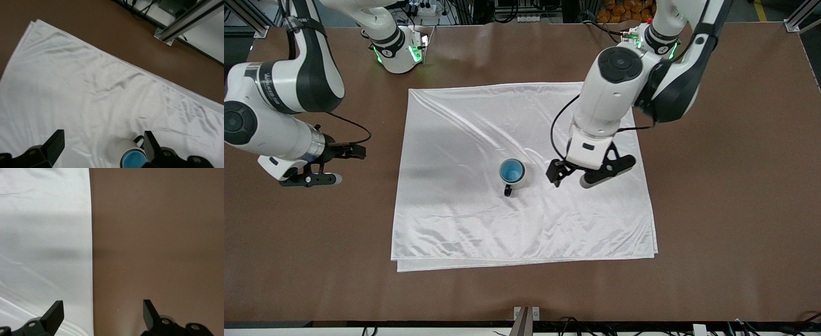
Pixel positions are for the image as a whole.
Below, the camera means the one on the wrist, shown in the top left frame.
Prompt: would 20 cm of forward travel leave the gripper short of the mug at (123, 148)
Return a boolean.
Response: true

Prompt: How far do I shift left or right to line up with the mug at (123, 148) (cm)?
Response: right 4.2

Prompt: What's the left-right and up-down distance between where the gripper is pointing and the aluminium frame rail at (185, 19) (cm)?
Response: right 20.7, up 22.3

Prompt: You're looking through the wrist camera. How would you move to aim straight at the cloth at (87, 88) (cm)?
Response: left 7.8, up 2.6

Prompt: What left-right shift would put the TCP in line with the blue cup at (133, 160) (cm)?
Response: right 7.1

